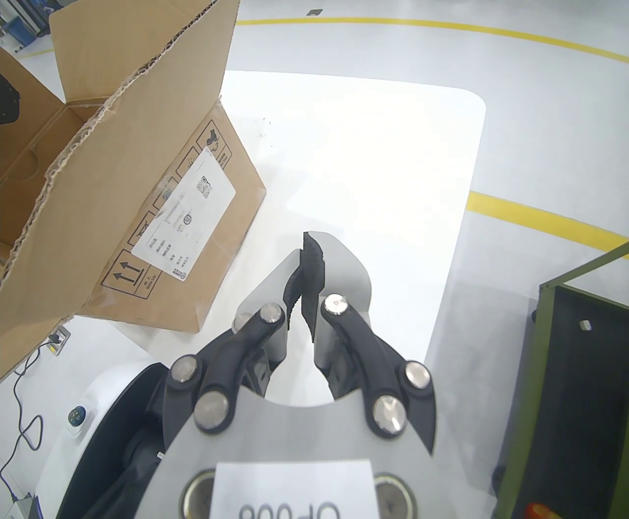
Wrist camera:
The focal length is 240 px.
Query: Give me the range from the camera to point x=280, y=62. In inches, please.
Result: 64.7 inches
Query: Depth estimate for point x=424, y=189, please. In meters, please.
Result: 0.325 meters
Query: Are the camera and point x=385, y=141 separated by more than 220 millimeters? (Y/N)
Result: Y
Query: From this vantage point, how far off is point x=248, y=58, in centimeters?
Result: 174.1 centimeters
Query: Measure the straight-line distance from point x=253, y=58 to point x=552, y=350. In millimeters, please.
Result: 2343 millimeters
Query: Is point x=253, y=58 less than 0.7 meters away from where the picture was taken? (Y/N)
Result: N
